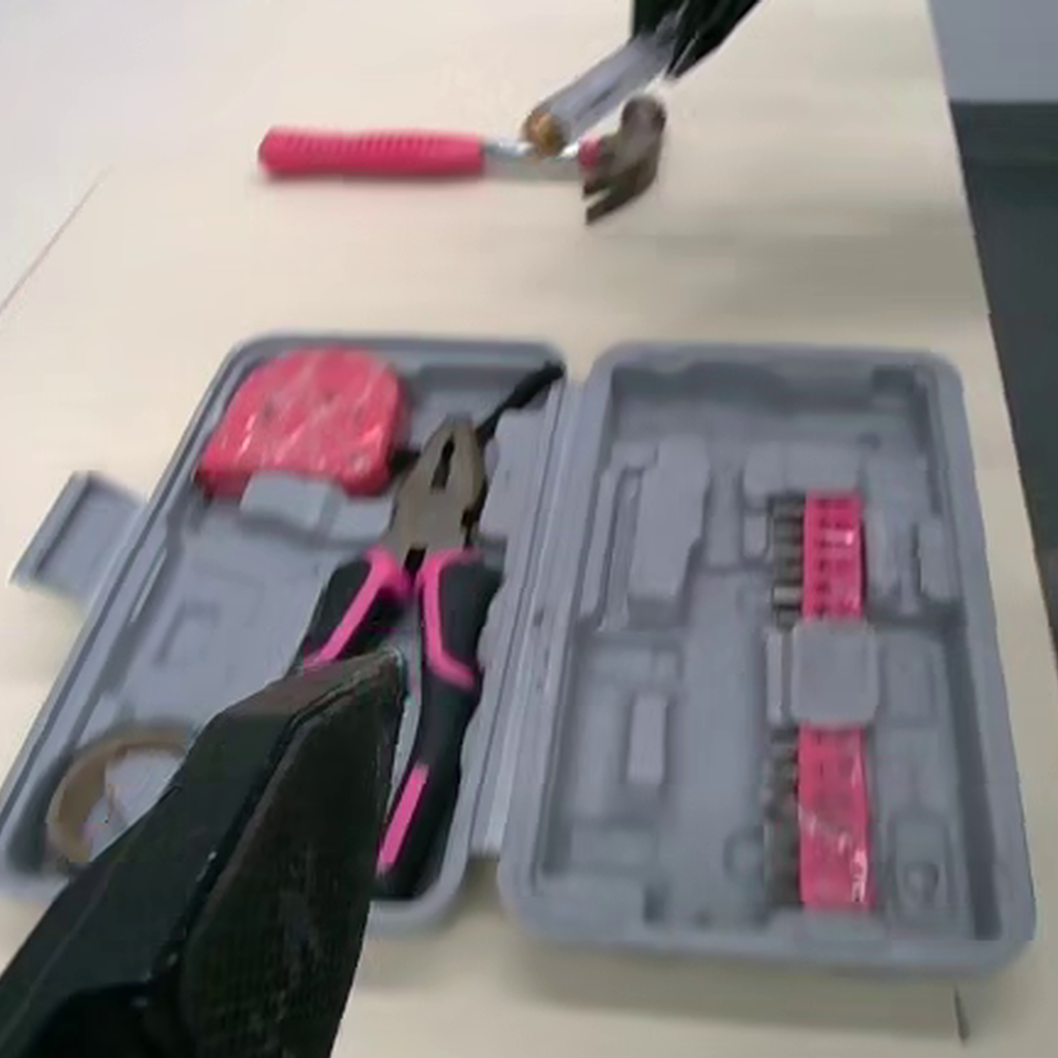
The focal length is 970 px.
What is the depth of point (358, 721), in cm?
8.5
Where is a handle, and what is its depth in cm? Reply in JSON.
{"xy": [290, 153], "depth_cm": 41.9}
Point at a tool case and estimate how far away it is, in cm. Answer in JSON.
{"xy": [642, 667], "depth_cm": 25.9}
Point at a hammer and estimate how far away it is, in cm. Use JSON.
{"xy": [615, 165], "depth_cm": 39.9}
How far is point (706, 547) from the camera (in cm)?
28.2
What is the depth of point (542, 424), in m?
0.303
